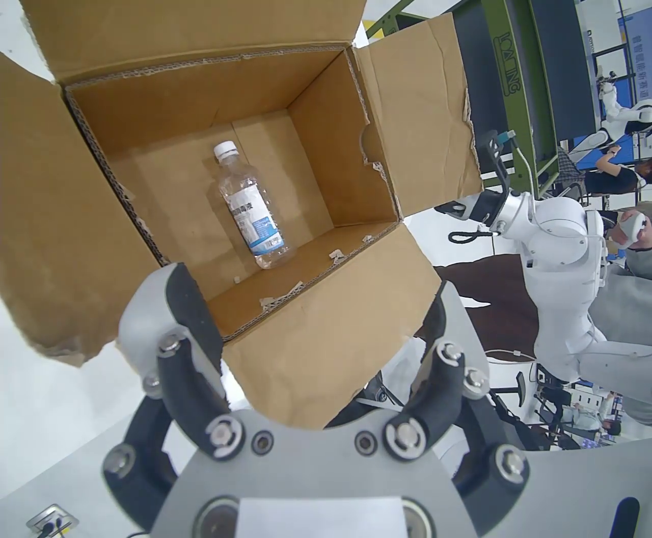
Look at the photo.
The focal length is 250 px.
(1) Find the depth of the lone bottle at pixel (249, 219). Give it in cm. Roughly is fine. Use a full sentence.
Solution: The range from the camera to the lone bottle at pixel (249, 219) is 34 cm.
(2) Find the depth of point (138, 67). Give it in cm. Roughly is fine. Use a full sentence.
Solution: The range from the camera to point (138, 67) is 17 cm.
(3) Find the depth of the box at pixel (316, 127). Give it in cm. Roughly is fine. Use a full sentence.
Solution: The range from the camera to the box at pixel (316, 127) is 38 cm.
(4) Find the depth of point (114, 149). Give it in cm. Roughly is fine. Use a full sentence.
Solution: The range from the camera to point (114, 149) is 27 cm.
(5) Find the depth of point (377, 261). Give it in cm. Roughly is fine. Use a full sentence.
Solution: The range from the camera to point (377, 261) is 31 cm.
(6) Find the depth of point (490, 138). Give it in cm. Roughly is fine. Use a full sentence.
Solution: The range from the camera to point (490, 138) is 33 cm.
